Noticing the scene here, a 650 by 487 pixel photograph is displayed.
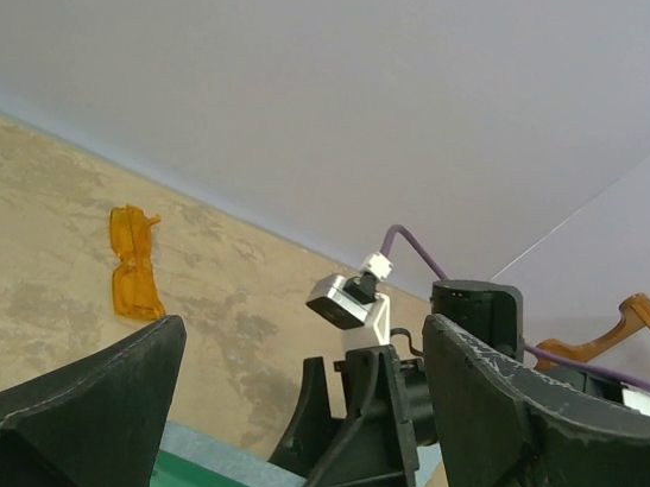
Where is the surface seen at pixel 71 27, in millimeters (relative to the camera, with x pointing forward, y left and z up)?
(488, 268, 228)

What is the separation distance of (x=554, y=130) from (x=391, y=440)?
653 mm

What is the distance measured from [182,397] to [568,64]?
68.3 cm

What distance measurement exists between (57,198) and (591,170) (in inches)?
33.52

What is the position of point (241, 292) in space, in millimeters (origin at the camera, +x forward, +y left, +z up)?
(569, 102, -61)

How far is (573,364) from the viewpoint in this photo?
36.5 centimetres

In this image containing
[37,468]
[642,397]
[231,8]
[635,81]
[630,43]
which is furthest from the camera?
[635,81]

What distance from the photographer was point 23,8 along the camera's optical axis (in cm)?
46.5

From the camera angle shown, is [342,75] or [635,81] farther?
[635,81]

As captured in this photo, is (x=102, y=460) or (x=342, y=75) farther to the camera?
(x=342, y=75)

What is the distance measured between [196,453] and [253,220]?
1.614ft

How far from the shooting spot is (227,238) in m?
0.628

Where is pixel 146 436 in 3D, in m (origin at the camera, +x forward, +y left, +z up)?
(0.114, 0.044, -0.048)

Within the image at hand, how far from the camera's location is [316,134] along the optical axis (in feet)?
2.135

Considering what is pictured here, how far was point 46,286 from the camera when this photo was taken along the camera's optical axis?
397 mm

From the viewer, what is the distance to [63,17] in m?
0.479

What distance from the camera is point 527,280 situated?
37.01 inches

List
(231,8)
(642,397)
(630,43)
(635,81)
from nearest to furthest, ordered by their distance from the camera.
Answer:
(642,397) → (231,8) → (630,43) → (635,81)

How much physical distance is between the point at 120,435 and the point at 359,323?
0.841ft

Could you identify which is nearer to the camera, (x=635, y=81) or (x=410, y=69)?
(x=410, y=69)

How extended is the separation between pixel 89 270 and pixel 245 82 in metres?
0.292

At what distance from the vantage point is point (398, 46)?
59.3cm

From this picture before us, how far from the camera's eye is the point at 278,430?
1.508 feet
